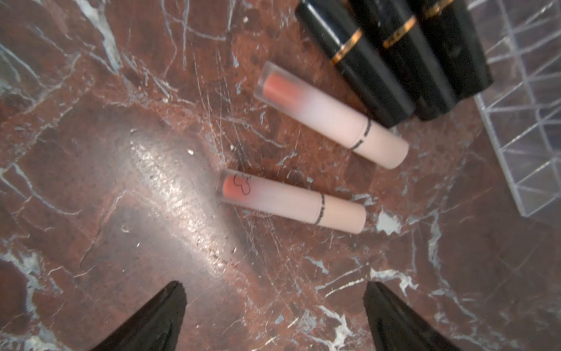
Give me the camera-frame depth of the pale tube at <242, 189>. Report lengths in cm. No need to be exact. 11 centimetres
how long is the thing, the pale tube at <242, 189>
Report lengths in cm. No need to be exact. 9 centimetres
